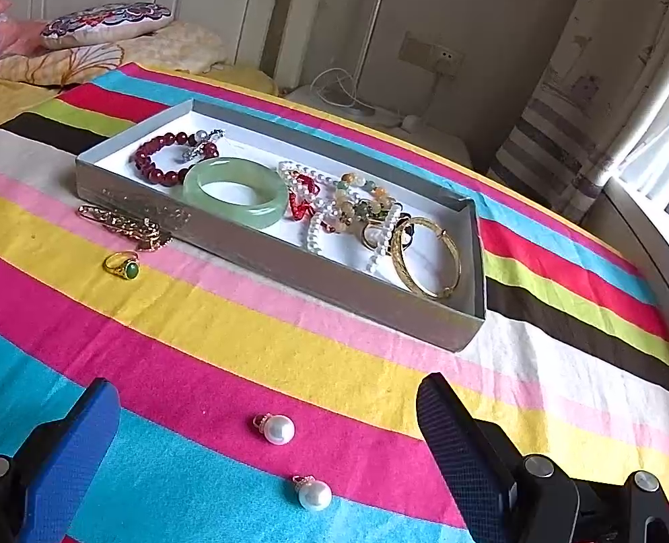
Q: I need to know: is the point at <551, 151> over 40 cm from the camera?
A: Yes
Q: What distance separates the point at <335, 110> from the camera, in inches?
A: About 39.4 in
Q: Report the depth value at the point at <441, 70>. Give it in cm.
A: About 107.4 cm
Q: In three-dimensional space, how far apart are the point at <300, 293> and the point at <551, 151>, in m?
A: About 0.811 m
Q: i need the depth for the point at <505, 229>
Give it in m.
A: About 0.422 m
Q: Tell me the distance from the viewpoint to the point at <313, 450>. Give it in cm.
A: About 18.1 cm
